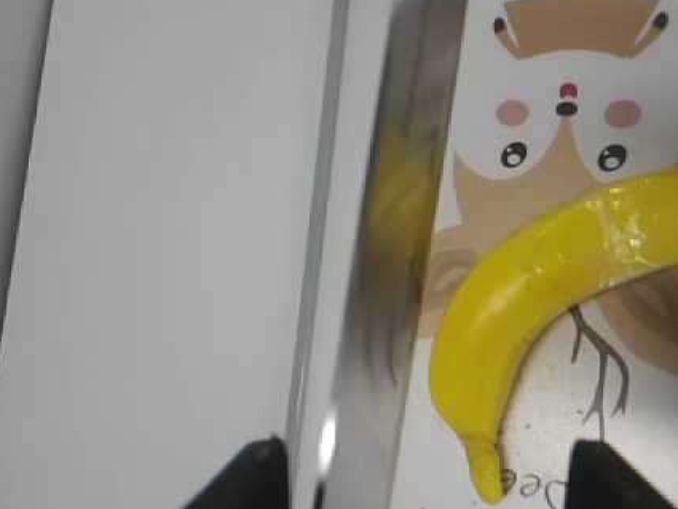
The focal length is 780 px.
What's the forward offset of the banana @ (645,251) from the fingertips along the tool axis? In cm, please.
15.3 cm

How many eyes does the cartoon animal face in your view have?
Two eyes

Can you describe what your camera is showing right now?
A shiny yellow banana lies on a white surface printed with a brown cartoon animal, beside a reflective metallic strip and a plain pale grey area, with dark blurry gripper tips at the bottom edge.

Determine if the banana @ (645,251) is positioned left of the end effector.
no

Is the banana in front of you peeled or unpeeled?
Unpeeled

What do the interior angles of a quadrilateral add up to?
360 degrees

